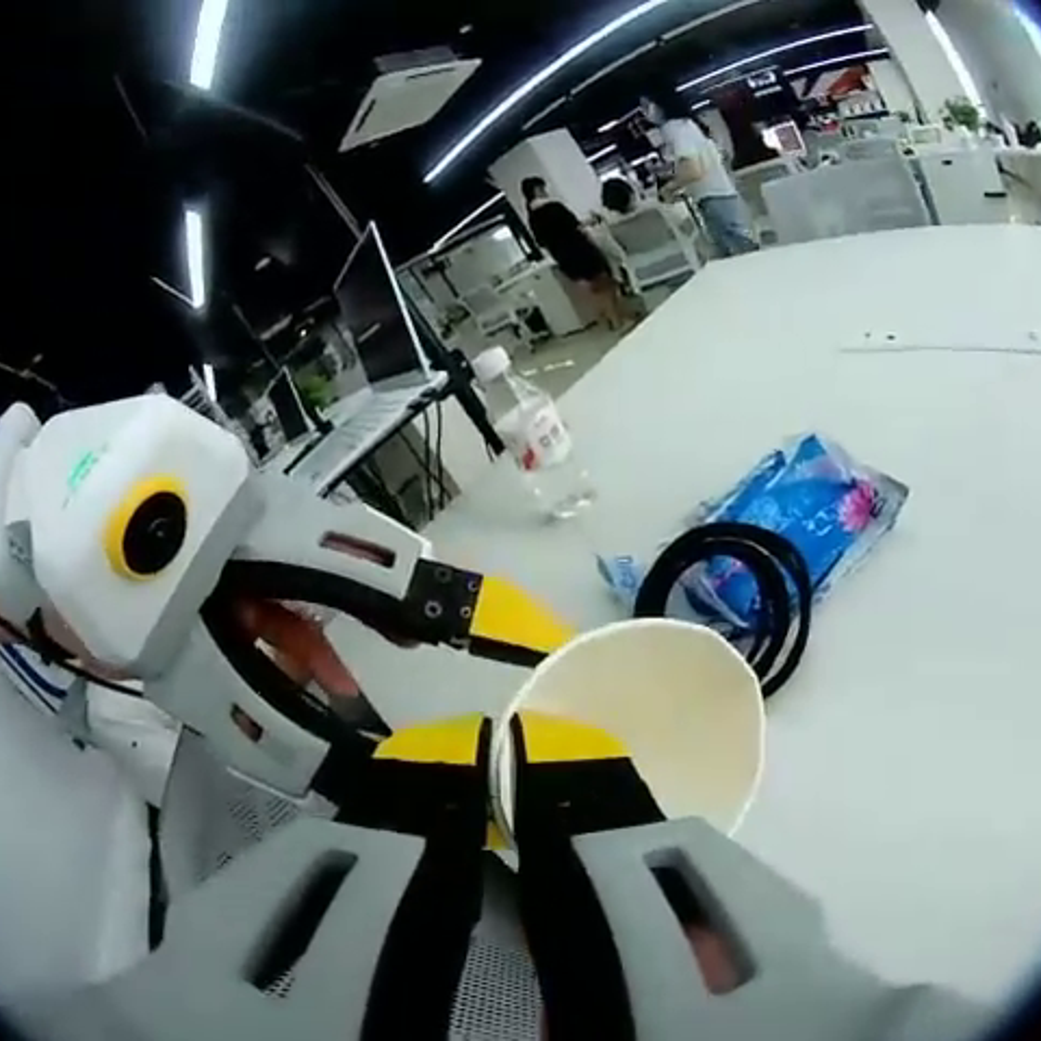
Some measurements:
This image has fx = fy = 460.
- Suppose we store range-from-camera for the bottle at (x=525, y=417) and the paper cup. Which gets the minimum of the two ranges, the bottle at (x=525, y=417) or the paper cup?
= the paper cup
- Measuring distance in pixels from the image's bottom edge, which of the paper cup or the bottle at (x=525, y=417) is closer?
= the paper cup
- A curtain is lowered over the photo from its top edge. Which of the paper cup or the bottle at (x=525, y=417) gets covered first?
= the bottle
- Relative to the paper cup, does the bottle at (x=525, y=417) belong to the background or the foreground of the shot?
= the background
